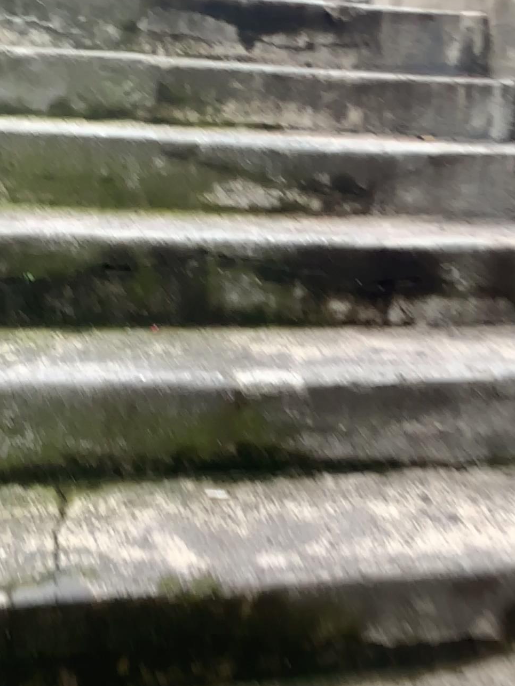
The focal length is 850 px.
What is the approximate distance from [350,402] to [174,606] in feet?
1.52

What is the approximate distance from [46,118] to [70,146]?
222 mm

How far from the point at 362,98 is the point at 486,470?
1.13m

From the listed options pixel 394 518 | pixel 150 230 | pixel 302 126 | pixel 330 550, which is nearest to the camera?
pixel 330 550

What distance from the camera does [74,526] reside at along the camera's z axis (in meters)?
1.19

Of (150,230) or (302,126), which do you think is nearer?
(150,230)

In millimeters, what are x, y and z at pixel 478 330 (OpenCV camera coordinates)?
(425, -24, 1612)

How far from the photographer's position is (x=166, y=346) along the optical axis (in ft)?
4.69

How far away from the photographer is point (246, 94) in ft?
6.86

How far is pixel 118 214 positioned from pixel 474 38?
1278 millimetres

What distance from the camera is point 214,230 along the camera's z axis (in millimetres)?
1663

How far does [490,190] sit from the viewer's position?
6.40 feet

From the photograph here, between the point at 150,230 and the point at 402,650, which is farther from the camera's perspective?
the point at 150,230

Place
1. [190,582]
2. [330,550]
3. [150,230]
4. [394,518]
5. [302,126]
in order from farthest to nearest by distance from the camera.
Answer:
[302,126]
[150,230]
[394,518]
[330,550]
[190,582]

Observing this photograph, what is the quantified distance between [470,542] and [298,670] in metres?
0.30

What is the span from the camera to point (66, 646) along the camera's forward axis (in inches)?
41.8

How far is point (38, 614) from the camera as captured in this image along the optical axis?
104 centimetres

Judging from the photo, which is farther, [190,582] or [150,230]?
[150,230]

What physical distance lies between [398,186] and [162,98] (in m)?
0.61

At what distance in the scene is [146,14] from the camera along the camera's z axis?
7.75 ft

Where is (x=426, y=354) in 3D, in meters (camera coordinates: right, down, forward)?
(0.29, 0.02, 1.46)

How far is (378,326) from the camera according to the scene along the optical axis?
5.26ft

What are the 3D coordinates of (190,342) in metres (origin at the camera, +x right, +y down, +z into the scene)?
(-0.11, 0.00, 1.45)
